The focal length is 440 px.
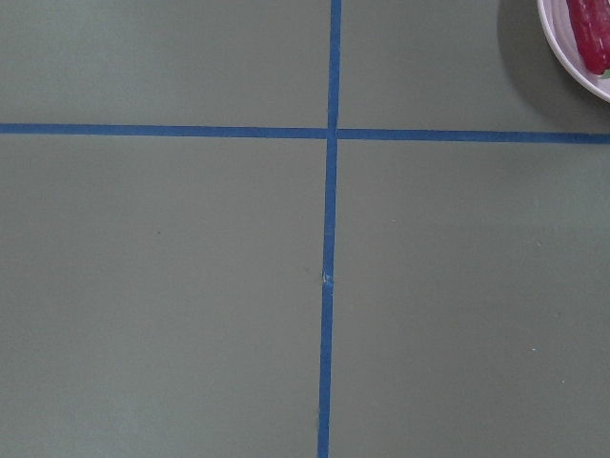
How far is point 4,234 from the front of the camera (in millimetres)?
415

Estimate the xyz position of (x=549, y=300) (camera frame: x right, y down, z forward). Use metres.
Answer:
(0.219, 0.061, 0.398)

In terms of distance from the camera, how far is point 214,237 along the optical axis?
0.409 metres

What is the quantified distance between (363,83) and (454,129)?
0.093m

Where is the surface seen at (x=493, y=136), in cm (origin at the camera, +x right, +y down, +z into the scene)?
(17.2, -8.7, 40.6)

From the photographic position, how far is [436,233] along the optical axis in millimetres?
403

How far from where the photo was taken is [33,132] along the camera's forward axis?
41.9 centimetres

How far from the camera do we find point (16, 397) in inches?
16.06

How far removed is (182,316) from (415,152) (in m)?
0.261

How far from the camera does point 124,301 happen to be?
0.409 meters

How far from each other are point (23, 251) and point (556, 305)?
1.612 feet

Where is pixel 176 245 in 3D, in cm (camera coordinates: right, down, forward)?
(-11.9, 1.3, 41.0)

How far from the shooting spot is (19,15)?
425 millimetres

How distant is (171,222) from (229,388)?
0.161 meters

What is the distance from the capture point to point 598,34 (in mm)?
372

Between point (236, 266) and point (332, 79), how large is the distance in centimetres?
19.4

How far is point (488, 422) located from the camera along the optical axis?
0.395 metres

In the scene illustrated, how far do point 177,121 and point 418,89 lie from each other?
226 millimetres
